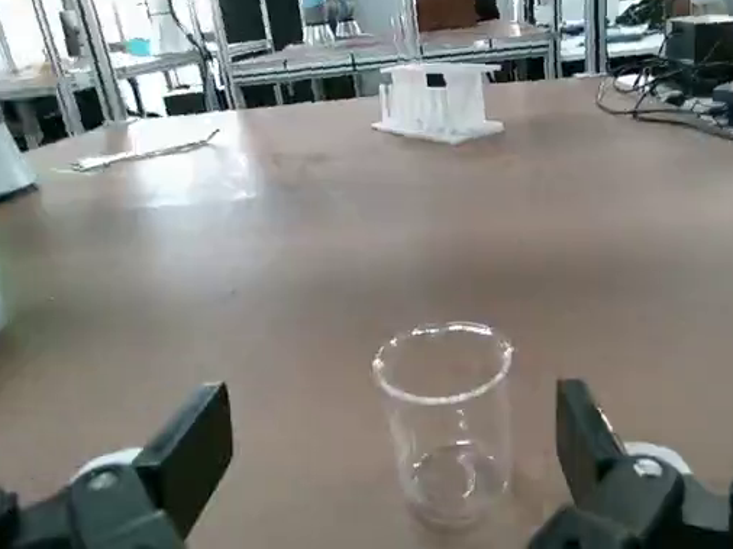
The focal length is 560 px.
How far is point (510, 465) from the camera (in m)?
0.225
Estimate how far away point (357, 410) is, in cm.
26.7
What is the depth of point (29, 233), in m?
0.583
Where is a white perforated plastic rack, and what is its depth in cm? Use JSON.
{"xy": [445, 110], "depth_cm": 79.1}
